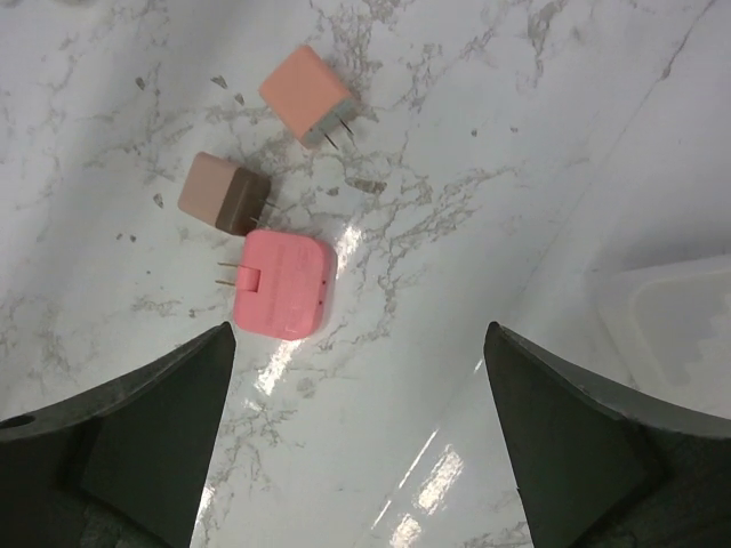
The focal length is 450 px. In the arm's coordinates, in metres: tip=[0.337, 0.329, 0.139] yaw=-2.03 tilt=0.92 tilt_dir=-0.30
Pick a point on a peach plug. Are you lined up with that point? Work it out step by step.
Peach plug: pixel (303, 94)
Spot straight below the gripper: (403, 315)
Gap right in the image ≈ -0.053 m
Gap up in the image ≈ 0.130 m
Image right, in the arm's axes = (cos(yaw), sin(yaw)) = (cos(-2.03), sin(-2.03)) = (-0.443, -0.896)
Image up, in the arm's axes = (-sin(yaw), cos(yaw)) = (0.896, -0.443)
Move = gap right × image right + gap up × image up = -0.053 × (-0.443, -0.896) + 0.130 × (0.896, -0.443) = (0.140, -0.010) m
Goal = tip + move = (0.337, 0.329) + (0.140, -0.010) = (0.477, 0.319) m
Length of the move = √(0.140² + (-0.010)²) = 0.140 m
Lined up (within 0.02 m)? 0.140 ≥ 0.02, so no
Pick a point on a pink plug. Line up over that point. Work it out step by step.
Pink plug: pixel (283, 284)
Spot straight below the gripper: (403, 315)
Gap right in the image ≈ -0.071 m
Gap up in the image ≈ 0.020 m
Image right, in the arm's axes = (cos(yaw), sin(yaw)) = (cos(-2.03), sin(-2.03)) = (-0.443, -0.896)
Image up, in the arm's axes = (-sin(yaw), cos(yaw)) = (0.896, -0.443)
Move = gap right × image right + gap up × image up = -0.071 × (-0.443, -0.896) + 0.020 × (0.896, -0.443) = (0.049, 0.055) m
Goal = tip + move = (0.337, 0.329) + (0.049, 0.055) = (0.386, 0.384) m
Length of the move = √(0.049² + 0.055²) = 0.074 m
Already lined up (within 0.02 m)? 0.074 ≥ 0.02, so no
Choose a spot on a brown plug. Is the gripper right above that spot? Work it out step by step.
Brown plug: pixel (223, 194)
Spot straight below the gripper: (403, 315)
Gap right in the image ≈ -0.106 m
Gap up in the image ≈ 0.074 m
Image right, in the arm's axes = (cos(yaw), sin(yaw)) = (cos(-2.03), sin(-2.03)) = (-0.443, -0.896)
Image up, in the arm's axes = (-sin(yaw), cos(yaw)) = (0.896, -0.443)
Move = gap right × image right + gap up × image up = -0.106 × (-0.443, -0.896) + 0.074 × (0.896, -0.443) = (0.113, 0.062) m
Goal = tip + move = (0.337, 0.329) + (0.113, 0.062) = (0.450, 0.391) m
Length of the move = √(0.113² + 0.062²) = 0.129 m
Lined up (within 0.02 m)? 0.129 ≥ 0.02, so no
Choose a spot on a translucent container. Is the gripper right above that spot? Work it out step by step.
Translucent container: pixel (668, 331)
Spot straight below the gripper: (403, 315)
Gap right in the image ≈ 0.126 m
Gap up in the image ≈ -0.005 m
Image right, in the arm's axes = (cos(yaw), sin(yaw)) = (cos(-2.03), sin(-2.03)) = (-0.443, -0.896)
Image up, in the arm's axes = (-sin(yaw), cos(yaw)) = (0.896, -0.443)
Move = gap right × image right + gap up × image up = 0.126 × (-0.443, -0.896) + (-0.005) × (0.896, -0.443) = (-0.060, -0.111) m
Goal = tip + move = (0.337, 0.329) + (-0.060, -0.111) = (0.277, 0.218) m
Length of the move = √((-0.060)² + (-0.111)²) = 0.126 m
Lined up (within 0.02 m)? 0.126 ≥ 0.02, so no
